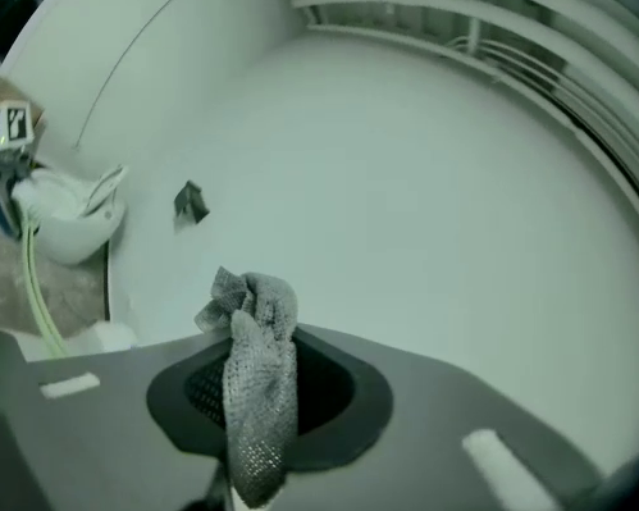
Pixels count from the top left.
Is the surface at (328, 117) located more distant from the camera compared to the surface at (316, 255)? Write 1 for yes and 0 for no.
1
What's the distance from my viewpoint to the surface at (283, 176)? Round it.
28 in
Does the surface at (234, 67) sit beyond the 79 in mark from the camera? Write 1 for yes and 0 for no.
0
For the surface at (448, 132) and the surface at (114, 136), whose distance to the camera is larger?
The surface at (114, 136)
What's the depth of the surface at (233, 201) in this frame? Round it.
29 in
